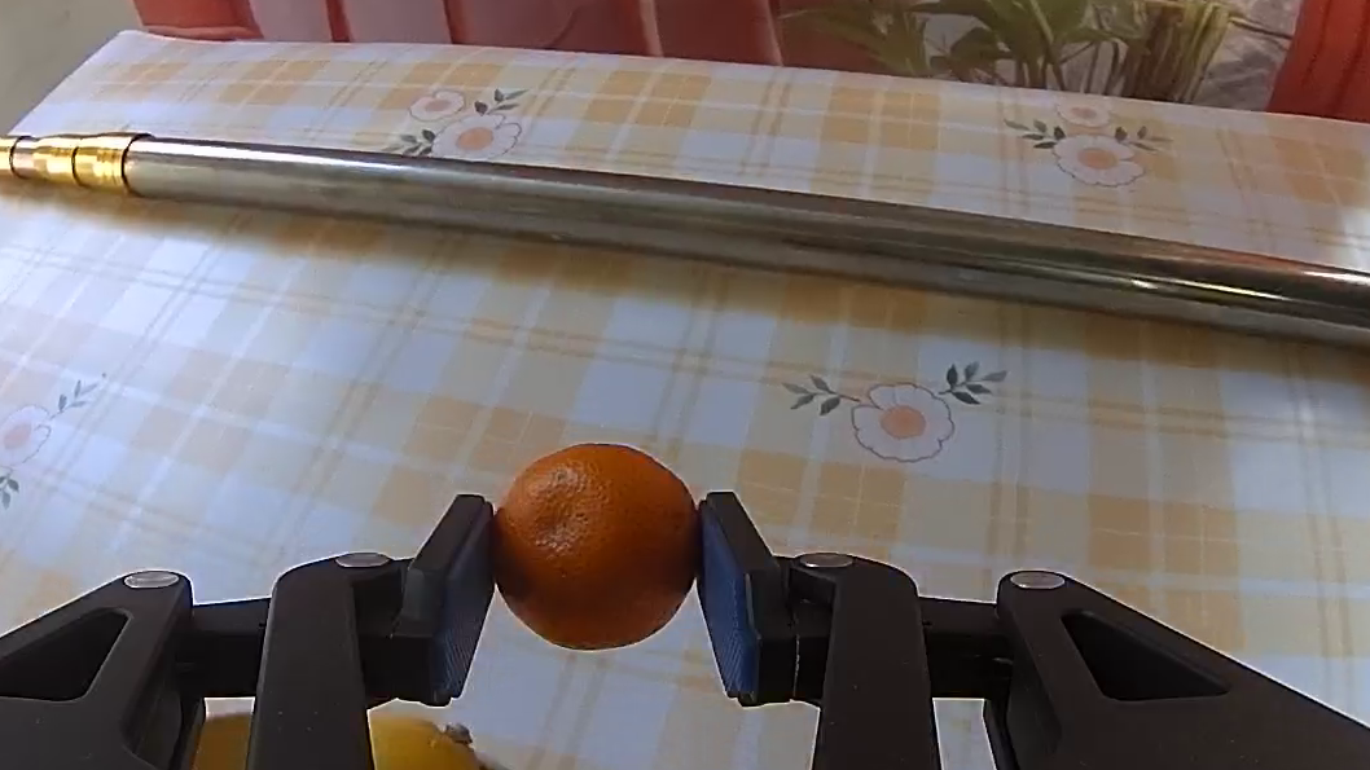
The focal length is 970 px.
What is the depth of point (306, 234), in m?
0.391
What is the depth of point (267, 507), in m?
0.293
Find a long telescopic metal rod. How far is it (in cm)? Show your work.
Pixel: (765, 231)
Edge pixels: (762, 269), (772, 191)
Apparent size = √((772 - 762)² + (269 - 191)²) = 79 px
Real size ≈ 2.7 cm
Distance = focal length × real size / apparent size = 970 × 2.7 / 79 = 33.2 cm
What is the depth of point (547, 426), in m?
0.303
